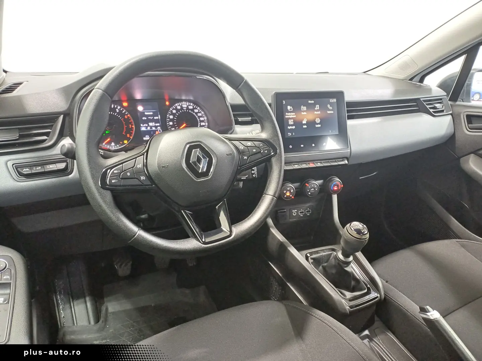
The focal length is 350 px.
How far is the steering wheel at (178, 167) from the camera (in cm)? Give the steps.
Edges: (75, 154), (283, 154)
Actual span ≈ 37.7 cm
Span in the image = 283 − 75 = 208 px
Distance = focal length × actual span / span in the image = 350 × 37.7 / 208 = 63.4 cm
